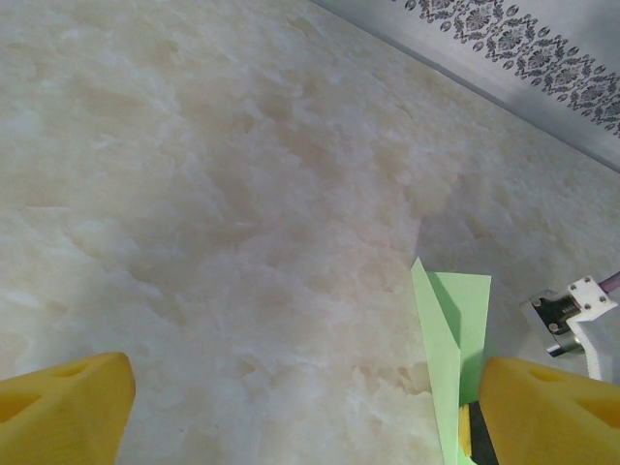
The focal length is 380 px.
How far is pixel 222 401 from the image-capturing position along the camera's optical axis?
0.243 metres

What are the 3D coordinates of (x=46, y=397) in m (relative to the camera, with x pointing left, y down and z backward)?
(0.048, 0.030, -0.070)

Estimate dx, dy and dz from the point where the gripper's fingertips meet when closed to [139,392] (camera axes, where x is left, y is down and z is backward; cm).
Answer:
(9.9, 5.9, -13.1)

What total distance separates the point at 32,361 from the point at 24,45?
0.234 m

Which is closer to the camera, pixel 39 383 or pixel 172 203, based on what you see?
pixel 39 383

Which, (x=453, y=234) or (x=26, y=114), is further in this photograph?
(x=453, y=234)

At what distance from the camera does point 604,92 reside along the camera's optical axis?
0.579 m

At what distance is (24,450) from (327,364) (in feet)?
0.788

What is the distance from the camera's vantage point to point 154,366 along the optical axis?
234 mm

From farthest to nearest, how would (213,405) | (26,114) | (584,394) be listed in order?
(26,114)
(213,405)
(584,394)

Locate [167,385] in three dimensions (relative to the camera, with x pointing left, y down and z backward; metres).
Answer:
(0.084, 0.092, -0.233)

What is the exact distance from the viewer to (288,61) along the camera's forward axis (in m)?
0.407

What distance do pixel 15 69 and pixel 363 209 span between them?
0.297m

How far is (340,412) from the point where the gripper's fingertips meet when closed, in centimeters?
20.4

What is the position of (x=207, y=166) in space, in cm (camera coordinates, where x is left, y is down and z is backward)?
(7.8, -5.7, -31.0)

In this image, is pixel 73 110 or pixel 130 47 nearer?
pixel 73 110

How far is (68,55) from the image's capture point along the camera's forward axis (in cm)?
29.6

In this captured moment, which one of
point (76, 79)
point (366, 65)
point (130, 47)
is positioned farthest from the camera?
point (366, 65)

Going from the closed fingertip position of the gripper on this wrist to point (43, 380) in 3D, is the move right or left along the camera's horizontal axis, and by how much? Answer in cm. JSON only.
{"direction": "left", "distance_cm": 5.4}

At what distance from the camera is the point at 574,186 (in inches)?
22.82

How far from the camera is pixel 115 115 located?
293 millimetres

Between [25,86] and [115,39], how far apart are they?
3.48 inches

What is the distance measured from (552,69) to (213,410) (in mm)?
634

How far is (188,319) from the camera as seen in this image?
25.4 cm

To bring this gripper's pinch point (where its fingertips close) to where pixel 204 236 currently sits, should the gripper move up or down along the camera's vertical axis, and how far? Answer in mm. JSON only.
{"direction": "up", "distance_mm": 33}

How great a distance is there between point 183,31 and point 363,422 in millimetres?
376

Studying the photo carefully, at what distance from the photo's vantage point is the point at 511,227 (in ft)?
1.512
